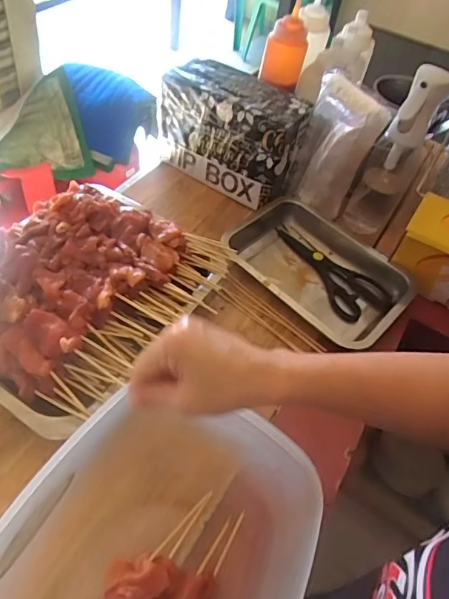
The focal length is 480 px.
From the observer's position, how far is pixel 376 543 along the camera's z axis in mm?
1206

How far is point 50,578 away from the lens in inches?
18.70

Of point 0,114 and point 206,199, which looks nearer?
point 206,199

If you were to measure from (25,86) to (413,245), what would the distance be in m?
1.115

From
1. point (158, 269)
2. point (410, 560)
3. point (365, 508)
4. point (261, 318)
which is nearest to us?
point (410, 560)

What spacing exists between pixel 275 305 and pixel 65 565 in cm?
38.4

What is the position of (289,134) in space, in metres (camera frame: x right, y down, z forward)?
(0.094, -0.243, 0.679)

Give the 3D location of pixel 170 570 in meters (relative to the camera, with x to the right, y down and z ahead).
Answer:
(-0.051, 0.244, 0.468)

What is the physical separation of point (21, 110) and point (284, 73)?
762 millimetres

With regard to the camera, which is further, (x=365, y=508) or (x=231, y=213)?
(x=365, y=508)

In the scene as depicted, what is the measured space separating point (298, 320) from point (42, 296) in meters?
0.337

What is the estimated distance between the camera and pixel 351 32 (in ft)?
2.666

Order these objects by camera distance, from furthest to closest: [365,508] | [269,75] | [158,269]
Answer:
[365,508] → [269,75] → [158,269]

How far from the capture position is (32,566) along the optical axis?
0.472 metres

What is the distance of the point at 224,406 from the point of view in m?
0.374

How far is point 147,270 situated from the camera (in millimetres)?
548

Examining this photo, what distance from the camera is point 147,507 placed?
52.2cm

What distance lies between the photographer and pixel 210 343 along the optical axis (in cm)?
37.7

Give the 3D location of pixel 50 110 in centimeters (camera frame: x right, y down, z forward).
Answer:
(-50.6, -55.3, 131.3)

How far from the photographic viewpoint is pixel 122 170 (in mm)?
1349

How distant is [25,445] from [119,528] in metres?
0.129

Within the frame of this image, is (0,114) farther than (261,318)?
Yes

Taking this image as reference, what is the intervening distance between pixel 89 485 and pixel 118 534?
5.5 centimetres
